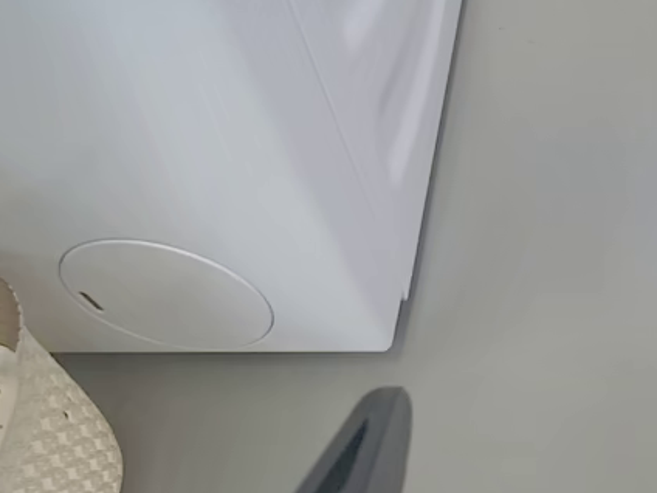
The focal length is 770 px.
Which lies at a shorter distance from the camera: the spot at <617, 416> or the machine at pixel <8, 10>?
the machine at pixel <8, 10>
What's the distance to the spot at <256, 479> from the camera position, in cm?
42.0 centimeters
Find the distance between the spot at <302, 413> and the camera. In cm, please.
43.4 centimeters
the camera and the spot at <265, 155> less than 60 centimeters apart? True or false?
true
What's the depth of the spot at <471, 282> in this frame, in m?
0.445 meters
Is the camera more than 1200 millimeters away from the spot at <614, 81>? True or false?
false
